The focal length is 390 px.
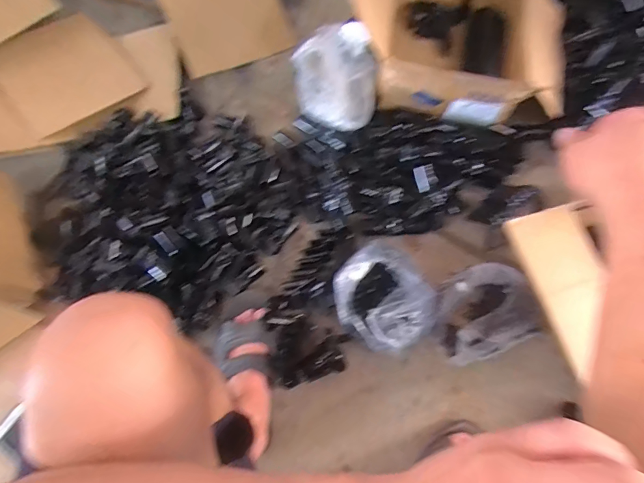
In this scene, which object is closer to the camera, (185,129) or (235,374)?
(235,374)

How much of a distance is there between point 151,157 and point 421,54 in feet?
2.199

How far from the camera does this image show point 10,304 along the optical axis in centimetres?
73.2

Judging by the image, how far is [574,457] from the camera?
0.170 meters

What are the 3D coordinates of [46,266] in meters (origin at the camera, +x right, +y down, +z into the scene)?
(-0.580, 0.053, 0.812)

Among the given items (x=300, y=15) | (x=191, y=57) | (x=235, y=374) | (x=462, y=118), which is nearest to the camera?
(x=235, y=374)

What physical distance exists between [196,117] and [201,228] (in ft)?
1.004

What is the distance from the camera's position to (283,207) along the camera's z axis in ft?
2.606

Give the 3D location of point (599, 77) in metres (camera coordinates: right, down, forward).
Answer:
(0.574, -0.339, 0.798)

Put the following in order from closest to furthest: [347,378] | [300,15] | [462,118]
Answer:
[347,378]
[462,118]
[300,15]

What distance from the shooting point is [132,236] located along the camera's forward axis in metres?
0.732

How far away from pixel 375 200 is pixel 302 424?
0.450m

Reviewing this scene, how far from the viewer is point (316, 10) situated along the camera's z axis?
103.0 cm

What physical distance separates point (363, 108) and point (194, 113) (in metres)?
0.395

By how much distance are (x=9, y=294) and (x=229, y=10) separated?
0.766 metres

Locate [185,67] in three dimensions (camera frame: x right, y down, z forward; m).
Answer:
(-0.320, -0.408, 0.904)

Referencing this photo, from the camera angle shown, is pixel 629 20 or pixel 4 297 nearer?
pixel 4 297

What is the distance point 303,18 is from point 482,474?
3.600 ft

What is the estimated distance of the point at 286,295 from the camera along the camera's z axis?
740 mm

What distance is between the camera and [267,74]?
0.916 meters

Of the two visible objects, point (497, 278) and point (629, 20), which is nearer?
point (497, 278)

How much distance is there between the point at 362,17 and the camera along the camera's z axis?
712mm

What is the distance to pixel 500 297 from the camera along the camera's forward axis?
0.713m
